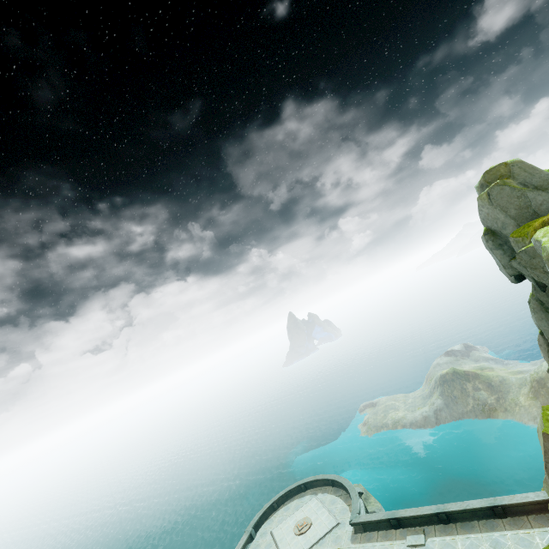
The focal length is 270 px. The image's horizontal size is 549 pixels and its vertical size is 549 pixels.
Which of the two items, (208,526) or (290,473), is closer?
(290,473)

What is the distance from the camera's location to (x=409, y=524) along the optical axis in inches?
840

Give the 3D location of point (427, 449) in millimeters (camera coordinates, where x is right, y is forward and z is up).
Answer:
(27158, 48688, -30962)

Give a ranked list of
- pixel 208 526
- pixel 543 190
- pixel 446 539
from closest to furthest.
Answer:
pixel 543 190
pixel 446 539
pixel 208 526

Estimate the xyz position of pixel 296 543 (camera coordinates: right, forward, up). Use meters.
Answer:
(1.98, 24.91, -24.40)

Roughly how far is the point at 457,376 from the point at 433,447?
1344 cm

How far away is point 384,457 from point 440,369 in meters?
24.4

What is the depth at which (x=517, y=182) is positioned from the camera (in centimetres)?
1407

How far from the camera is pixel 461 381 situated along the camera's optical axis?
50844 millimetres

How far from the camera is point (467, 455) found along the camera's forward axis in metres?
43.9

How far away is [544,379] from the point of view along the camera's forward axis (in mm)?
41750

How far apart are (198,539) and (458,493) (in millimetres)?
59424

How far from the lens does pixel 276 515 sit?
2998 centimetres

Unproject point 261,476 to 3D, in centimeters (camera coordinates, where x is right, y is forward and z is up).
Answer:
(-359, 7412, -5455)

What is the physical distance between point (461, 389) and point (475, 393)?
80.1 inches

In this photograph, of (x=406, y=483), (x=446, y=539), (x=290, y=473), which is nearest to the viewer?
(x=446, y=539)

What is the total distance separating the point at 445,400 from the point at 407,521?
37758 mm

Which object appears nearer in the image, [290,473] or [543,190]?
[543,190]

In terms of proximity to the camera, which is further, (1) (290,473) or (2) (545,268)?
(1) (290,473)

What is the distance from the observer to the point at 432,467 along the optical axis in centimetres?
4578

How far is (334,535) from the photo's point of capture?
78.4 feet

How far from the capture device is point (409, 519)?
2123cm

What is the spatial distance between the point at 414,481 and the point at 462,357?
33.2 meters
